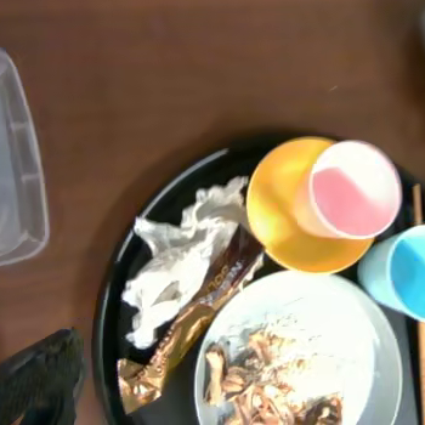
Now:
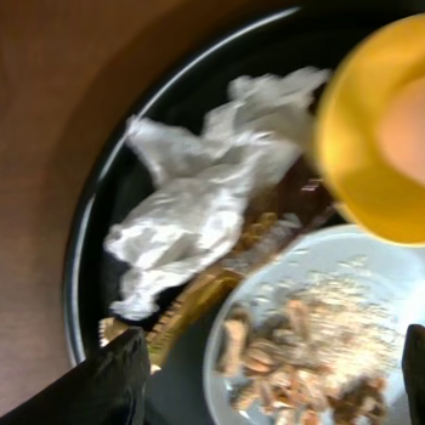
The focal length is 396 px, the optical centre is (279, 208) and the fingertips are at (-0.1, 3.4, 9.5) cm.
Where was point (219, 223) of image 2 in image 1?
[193, 272]
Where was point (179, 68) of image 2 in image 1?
[163, 188]
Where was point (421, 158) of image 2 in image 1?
[310, 216]
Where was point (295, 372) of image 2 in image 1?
[263, 390]
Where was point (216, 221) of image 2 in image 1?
[191, 271]
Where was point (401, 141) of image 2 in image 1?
[301, 212]
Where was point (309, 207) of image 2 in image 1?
[246, 256]
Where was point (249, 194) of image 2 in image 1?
[211, 256]
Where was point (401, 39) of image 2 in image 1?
[289, 155]
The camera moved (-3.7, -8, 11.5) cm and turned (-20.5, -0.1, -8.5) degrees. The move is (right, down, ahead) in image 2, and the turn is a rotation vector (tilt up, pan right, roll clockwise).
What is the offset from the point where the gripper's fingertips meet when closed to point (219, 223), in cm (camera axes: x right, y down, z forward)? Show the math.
Same point in image 1: (193, 272)
Lens distortion: small
With the camera's turn undone = (193, 272) rotated by (20.5, 0.1, 8.5) degrees = (195, 116)
Disparity in y = 116 − 223 = -107 px
Pixels from centre = 116 − 208 = -92 px
Depth = (focal length × move down − pixels from centre × move ahead) ÷ disparity = (396 × (-8) − (-92) × 11.5) ÷ (-107) = (-3168 − (-1058)) ÷ (-107) = -2110 ÷ (-107) = 19.7 cm
Right of the camera = (x − centre x) × depth ÷ focal length = (219 − 279) × 19.7 ÷ 396 = -3.0 cm
Down from the camera = (y − centre y) × depth ÷ focal length = (223 − 208) × 19.7 ÷ 396 = 0.7 cm
Offset = (right, down, depth) − fingertips = (-3.0, 0.7, 19.7) − (-0.1, 3.4, 9.5) = (-2.9, -2.7, 10.2) cm
Between the fingers? no
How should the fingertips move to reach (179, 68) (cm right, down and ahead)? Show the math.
Same point in image 1: (163, 188)
Lens distortion: small
With the camera's turn undone = (163, 188) rotated by (20.5, 0.1, 8.5) degrees = (168, 18)
Disparity in y = 18 − 68 = -50 px
Pixels from centre = 18 − 208 = -190 px
Depth = (focal length × move down − pixels from centre × move ahead) ÷ disparity = (396 × (-8) − (-190) × 11.5) ÷ (-50) = (-3168 − (-2185)) ÷ (-50) = -983 ÷ (-50) = 19.7 cm
Right of the camera = (x − centre x) × depth ÷ focal length = (179 − 279) × 19.7 ÷ 396 = -5.0 cm
Down from the camera = (y − centre y) × depth ÷ focal length = (68 − 208) × 19.7 ÷ 396 = -7.0 cm
Offset = (right, down, depth) − fingertips = (-5.0, -7.0, 19.7) − (-0.1, 3.4, 9.5) = (-4.9, -10.4, 10.2) cm
Between the fingers? no
